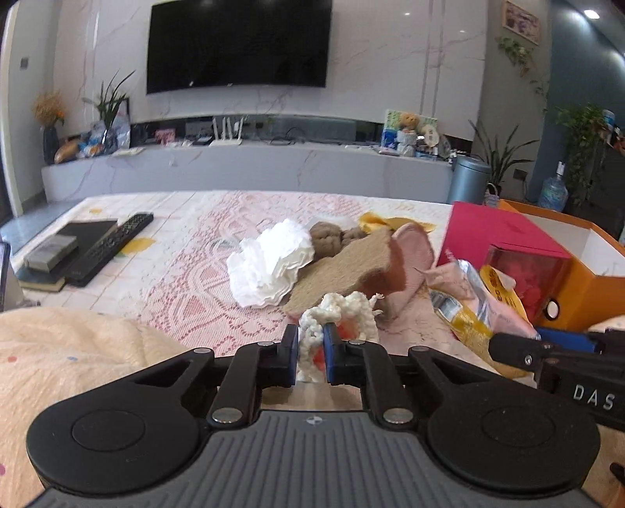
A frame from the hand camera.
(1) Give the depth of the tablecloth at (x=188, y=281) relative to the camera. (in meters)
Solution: 0.333 m
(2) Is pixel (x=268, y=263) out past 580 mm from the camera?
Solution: no
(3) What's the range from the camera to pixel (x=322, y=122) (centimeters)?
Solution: 180.3 cm
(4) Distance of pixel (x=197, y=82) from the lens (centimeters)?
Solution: 149.7 cm
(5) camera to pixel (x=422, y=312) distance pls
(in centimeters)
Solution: 31.8 cm
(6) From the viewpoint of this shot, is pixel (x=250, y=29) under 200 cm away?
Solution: yes
